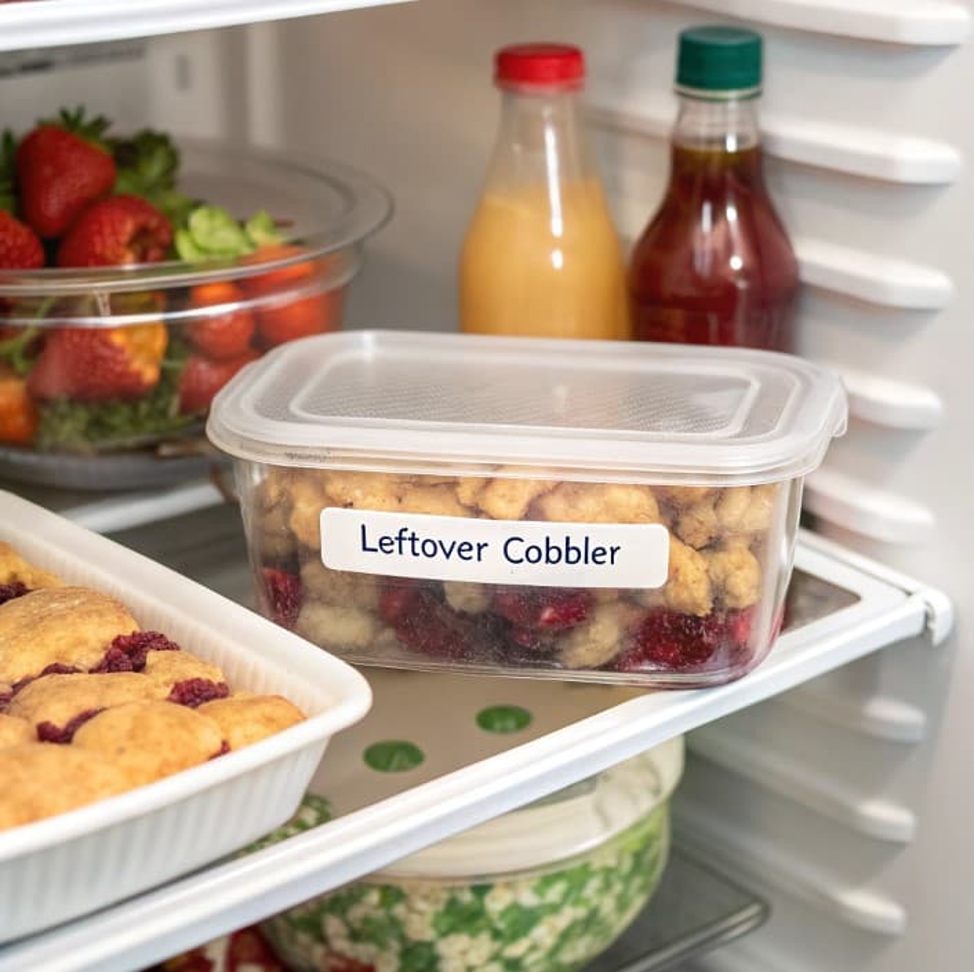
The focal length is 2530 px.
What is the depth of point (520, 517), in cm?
86.6
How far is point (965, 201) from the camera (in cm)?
94.7
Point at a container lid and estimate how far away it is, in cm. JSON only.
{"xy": [533, 408], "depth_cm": 91.5}
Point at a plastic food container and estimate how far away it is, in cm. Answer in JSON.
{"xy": [529, 502], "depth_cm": 86.7}
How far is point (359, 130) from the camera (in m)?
1.212
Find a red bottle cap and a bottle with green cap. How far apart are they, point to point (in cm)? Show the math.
Red bottle cap: at (540, 66), depth ≈ 100.1 cm
Bottle with green cap: at (716, 211), depth ≈ 100.1 cm
Gap in the image plane ≈ 9.0 cm
Depth gap = 100.1 − 100.1 = 0.0 cm
Straight-line distance = √(gap in the image plane² + depth gap²) = √(9.0² + 0.0²) = 9.0 cm
